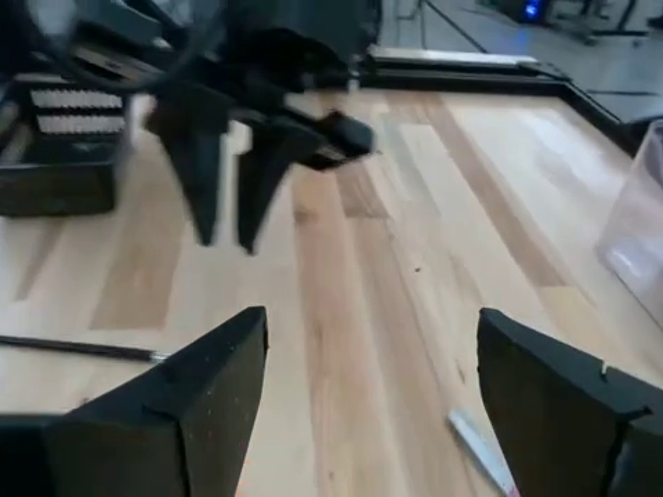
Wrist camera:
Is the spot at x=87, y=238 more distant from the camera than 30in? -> no
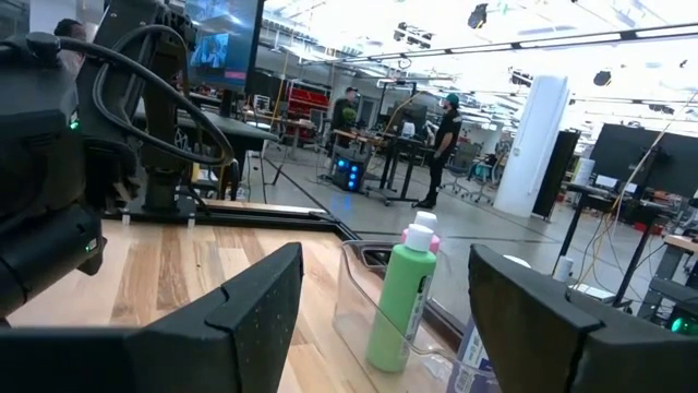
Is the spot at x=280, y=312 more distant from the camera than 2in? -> yes
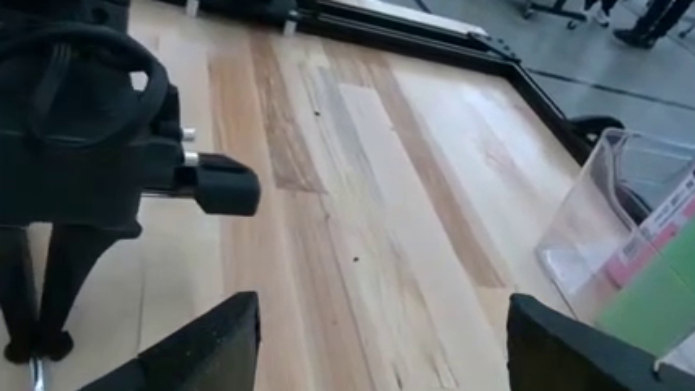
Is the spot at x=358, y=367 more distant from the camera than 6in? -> yes
